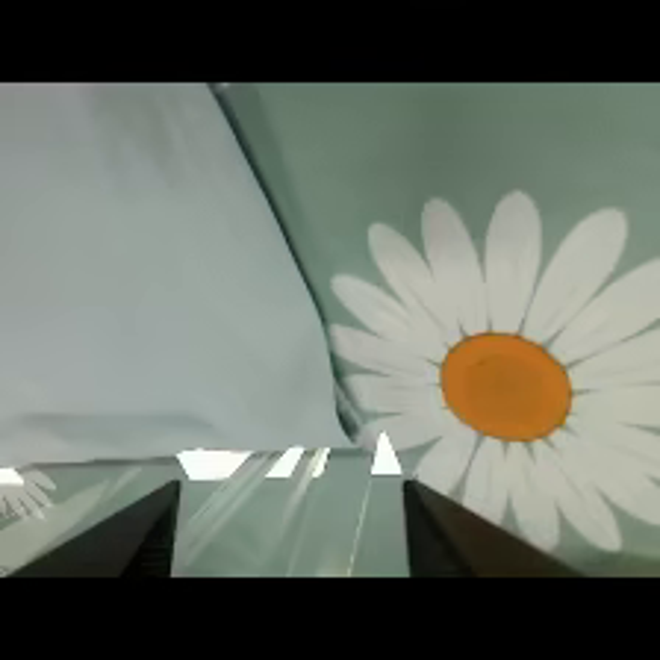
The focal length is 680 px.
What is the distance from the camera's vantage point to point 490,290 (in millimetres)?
192

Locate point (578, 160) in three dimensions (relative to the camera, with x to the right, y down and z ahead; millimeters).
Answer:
(71, -51, 165)

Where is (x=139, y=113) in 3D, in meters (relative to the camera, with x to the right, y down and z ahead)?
(-0.048, -0.084, 0.222)

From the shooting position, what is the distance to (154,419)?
0.294 meters

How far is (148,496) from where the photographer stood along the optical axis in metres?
0.178

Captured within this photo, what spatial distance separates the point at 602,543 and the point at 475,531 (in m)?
0.084

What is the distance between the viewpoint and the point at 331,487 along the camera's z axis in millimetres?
261

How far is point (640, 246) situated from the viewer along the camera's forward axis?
0.550ft

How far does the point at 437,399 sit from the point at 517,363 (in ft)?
0.098

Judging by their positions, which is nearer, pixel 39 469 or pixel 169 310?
pixel 169 310

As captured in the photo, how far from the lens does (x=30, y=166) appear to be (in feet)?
0.853

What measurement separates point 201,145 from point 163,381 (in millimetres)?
102

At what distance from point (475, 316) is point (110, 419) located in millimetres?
181

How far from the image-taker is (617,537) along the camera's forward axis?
8.31 inches

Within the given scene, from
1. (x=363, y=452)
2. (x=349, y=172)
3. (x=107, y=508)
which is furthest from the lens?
(x=107, y=508)

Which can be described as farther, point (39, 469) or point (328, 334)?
point (39, 469)

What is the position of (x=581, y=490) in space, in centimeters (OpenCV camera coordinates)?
(9.1, 3.8, 20.9)

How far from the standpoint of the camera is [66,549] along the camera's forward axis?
143 mm

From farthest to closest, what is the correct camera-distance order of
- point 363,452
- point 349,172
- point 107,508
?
point 107,508, point 363,452, point 349,172

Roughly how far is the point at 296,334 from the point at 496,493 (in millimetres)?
86

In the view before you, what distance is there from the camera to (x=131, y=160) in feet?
0.764

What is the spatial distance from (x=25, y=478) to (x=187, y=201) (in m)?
0.214

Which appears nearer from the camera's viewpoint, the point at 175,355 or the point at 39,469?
the point at 175,355
